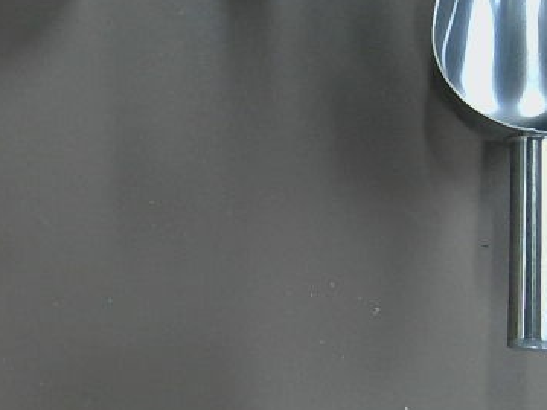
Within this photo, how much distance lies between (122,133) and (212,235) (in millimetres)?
71

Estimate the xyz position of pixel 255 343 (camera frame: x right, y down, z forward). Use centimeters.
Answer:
(-0.9, 6.9, 35.0)

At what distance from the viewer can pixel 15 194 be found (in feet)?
1.189

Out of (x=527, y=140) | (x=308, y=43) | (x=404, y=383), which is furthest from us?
(x=308, y=43)

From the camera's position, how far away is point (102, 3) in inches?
14.74

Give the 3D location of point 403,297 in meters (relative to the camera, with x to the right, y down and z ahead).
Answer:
(0.065, 0.046, 0.352)

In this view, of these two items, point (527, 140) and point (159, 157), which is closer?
point (527, 140)

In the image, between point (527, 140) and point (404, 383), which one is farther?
point (404, 383)

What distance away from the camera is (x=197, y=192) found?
36.1 centimetres

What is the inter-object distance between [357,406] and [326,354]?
2.9 cm

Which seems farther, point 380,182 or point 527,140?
point 380,182

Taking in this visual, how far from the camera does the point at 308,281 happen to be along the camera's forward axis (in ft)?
1.161

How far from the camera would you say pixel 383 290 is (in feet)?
1.156

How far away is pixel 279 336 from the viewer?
35.1cm

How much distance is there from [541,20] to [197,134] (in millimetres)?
180

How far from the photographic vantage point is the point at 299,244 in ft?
1.169

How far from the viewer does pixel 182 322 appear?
0.353 meters

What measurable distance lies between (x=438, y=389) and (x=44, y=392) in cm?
19.6

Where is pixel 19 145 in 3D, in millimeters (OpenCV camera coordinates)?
(-133, -31, 366)

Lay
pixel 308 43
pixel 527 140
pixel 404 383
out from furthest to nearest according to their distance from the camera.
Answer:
pixel 308 43, pixel 404 383, pixel 527 140

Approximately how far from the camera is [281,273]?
1.163ft

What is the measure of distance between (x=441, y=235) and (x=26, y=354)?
21.7 cm

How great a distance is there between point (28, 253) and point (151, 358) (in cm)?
8.3
